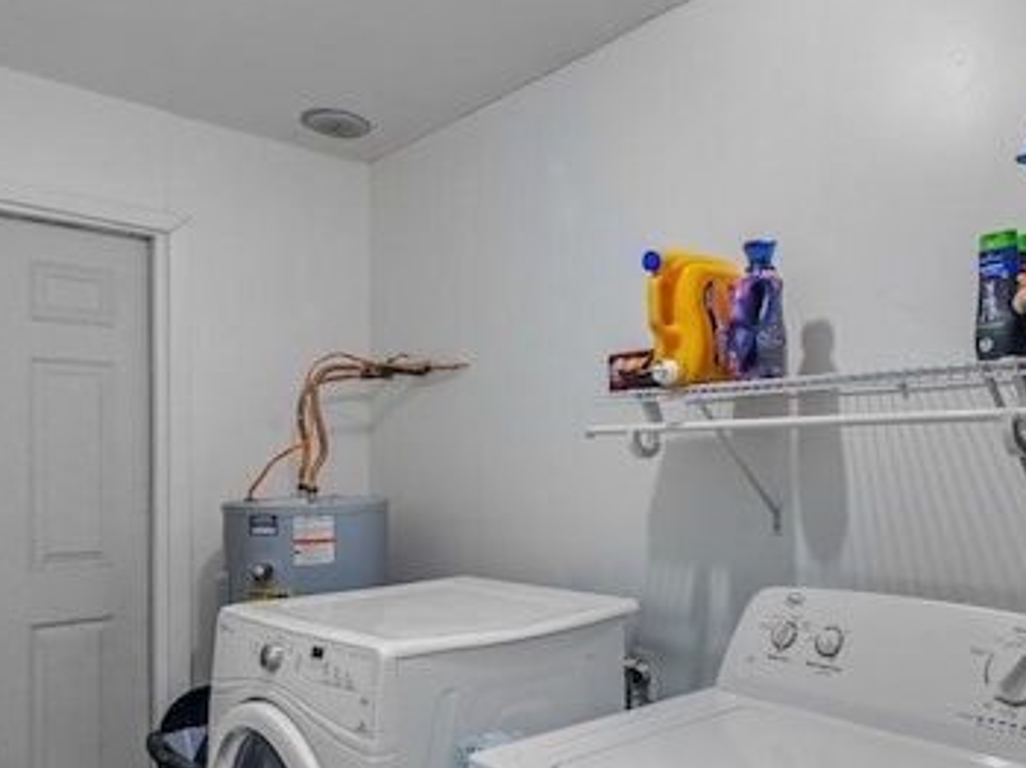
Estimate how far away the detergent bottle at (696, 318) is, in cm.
174.0
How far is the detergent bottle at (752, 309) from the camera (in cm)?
168.8
